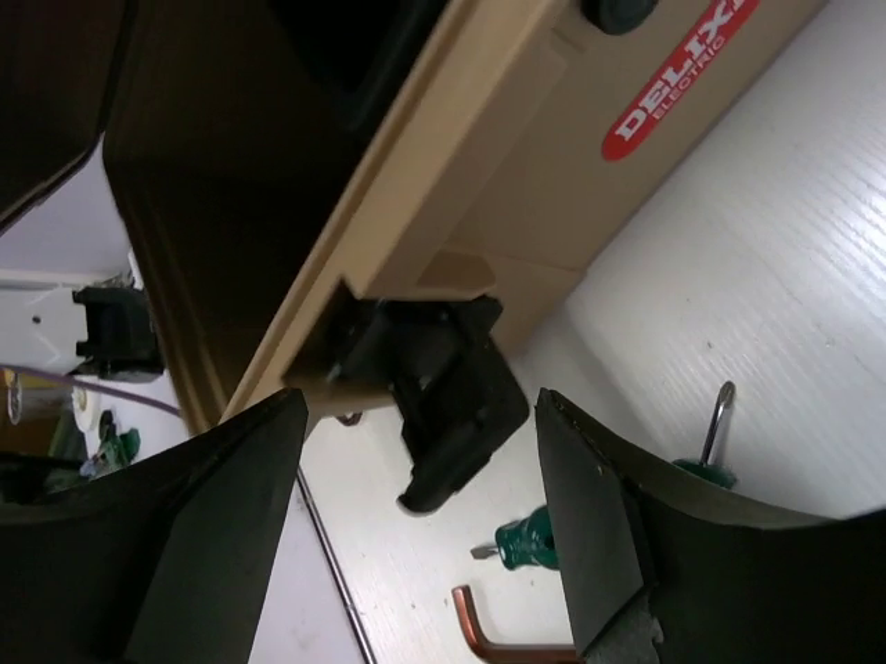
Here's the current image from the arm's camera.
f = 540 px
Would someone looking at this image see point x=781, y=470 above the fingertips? No.
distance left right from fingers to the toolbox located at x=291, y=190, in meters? It comes to 0.096 m left.
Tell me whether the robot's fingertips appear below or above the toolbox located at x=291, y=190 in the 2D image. In the 2D image, the robot's fingertips are below the toolbox located at x=291, y=190.
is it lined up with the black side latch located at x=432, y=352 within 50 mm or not Yes
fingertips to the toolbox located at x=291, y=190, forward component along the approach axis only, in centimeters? About 22.3 cm, forward only.
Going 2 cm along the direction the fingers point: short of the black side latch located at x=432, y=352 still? Yes
